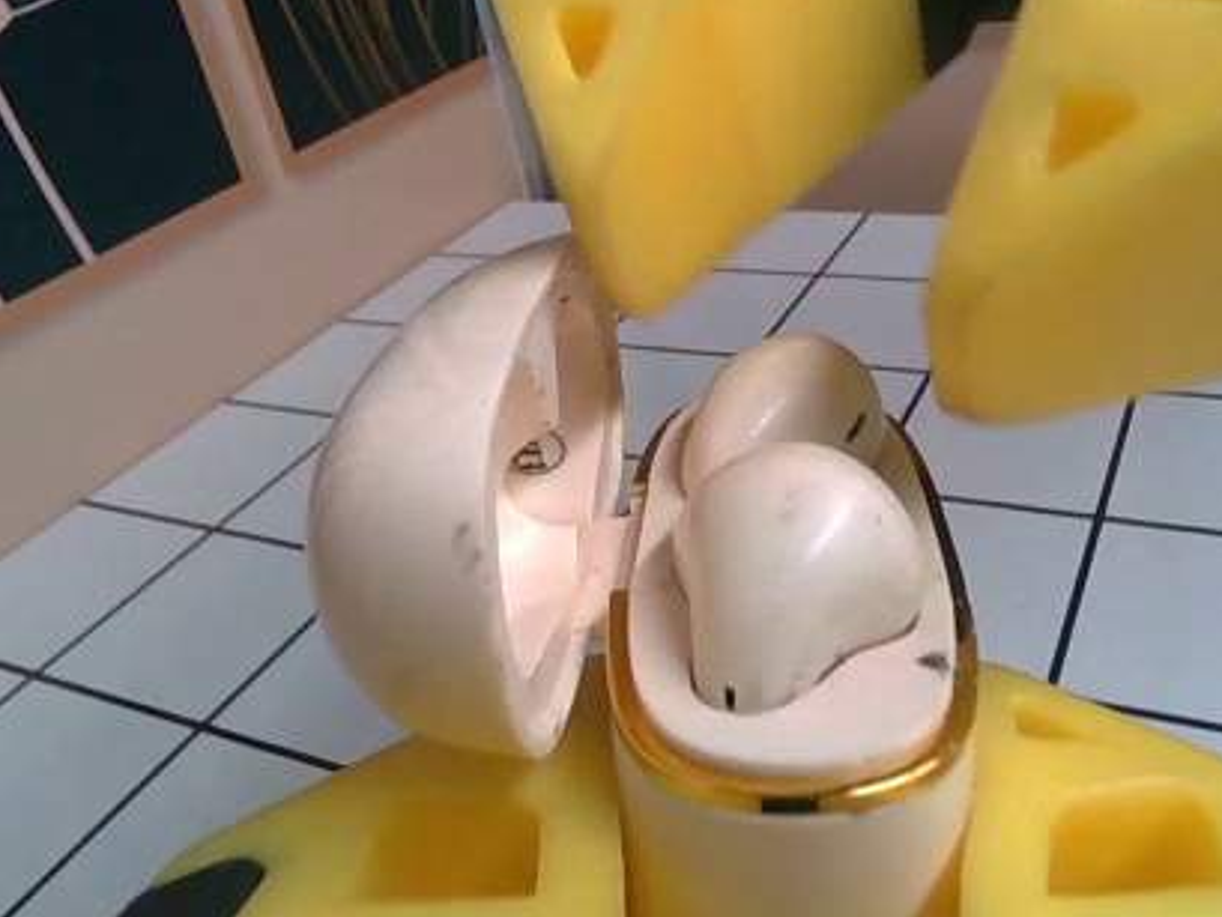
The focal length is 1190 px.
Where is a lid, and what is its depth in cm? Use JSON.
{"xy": [467, 539], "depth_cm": 6.0}
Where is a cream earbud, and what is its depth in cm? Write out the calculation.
Location: (799, 539)
Edge pixels: (785, 444), (815, 681)
Apparent span = sqrt((815 - 785)^2 + (681 - 444)^2) = 239 px
Actual span ≈ 1.4 cm
Distance = focal length * actual span / apparent span = 1190 * 1.4 / 239 = 7.0 cm
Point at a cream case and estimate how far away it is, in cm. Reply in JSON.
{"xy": [799, 793], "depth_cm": 6.1}
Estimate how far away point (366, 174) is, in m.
0.787
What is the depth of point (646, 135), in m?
0.082
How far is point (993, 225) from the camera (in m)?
0.069
